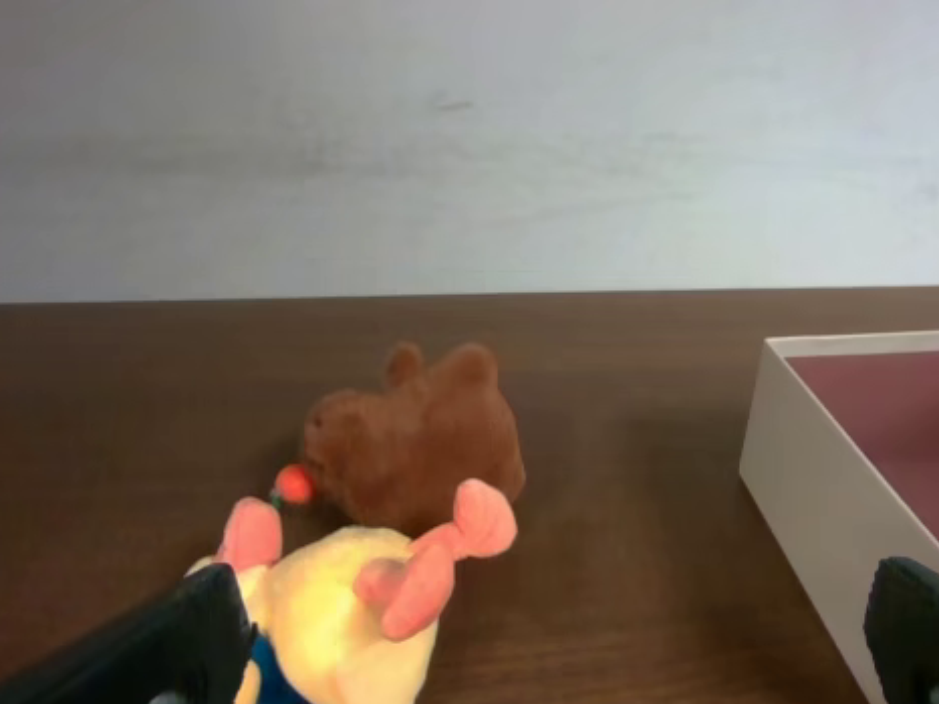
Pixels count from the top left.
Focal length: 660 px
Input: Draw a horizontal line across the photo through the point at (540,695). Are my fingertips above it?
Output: Yes.
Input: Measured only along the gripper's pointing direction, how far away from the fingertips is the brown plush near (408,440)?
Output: Something like 20.3 cm.
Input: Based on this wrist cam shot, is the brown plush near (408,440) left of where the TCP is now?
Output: yes
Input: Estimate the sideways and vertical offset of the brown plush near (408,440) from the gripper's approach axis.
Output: It's 7.7 cm to the left and 10.4 cm down in the gripper's frame.
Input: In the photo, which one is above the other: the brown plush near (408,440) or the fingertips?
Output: In the photo, the brown plush near (408,440) is above the fingertips.
